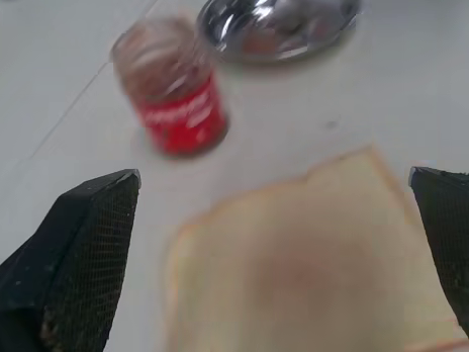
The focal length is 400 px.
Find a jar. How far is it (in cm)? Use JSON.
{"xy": [165, 67], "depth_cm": 22.3}
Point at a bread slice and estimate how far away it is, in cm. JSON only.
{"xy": [304, 284], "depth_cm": 18.6}
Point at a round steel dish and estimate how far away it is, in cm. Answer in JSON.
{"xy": [257, 22], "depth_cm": 36.2}
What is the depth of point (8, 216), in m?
0.274
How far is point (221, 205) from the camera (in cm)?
22.6
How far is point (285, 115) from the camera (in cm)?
28.1
